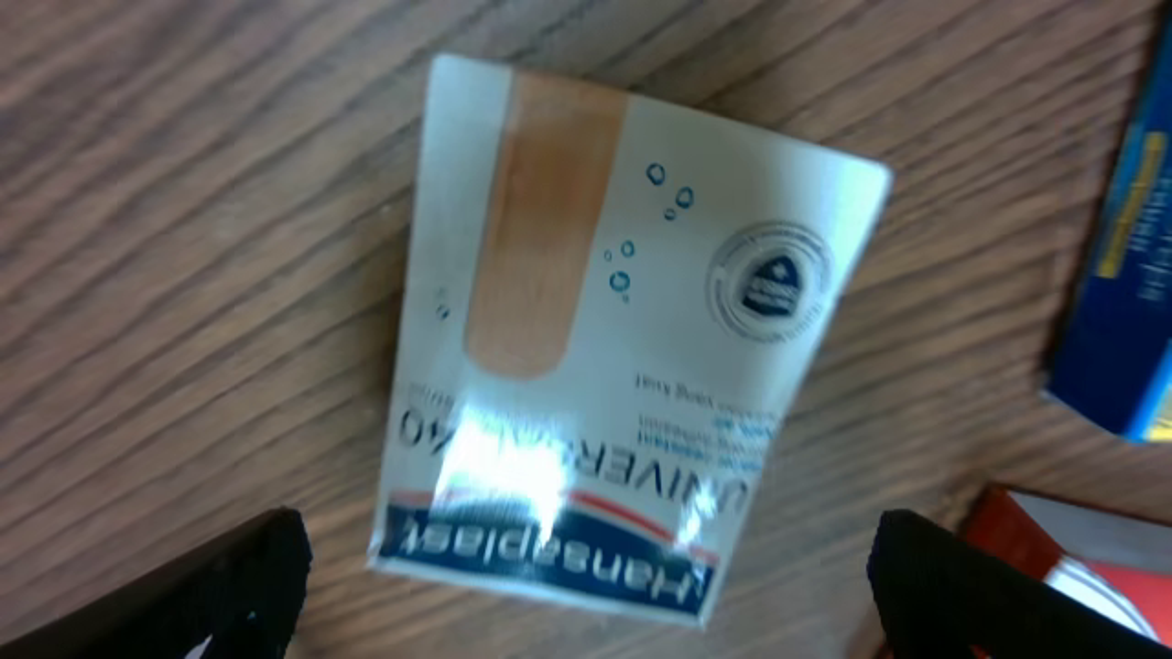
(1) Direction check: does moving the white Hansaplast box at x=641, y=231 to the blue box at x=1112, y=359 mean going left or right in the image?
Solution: right
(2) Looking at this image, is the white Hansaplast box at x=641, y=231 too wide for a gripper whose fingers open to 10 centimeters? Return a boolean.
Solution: False
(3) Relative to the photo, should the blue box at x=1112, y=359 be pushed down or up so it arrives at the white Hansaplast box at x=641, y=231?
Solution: up
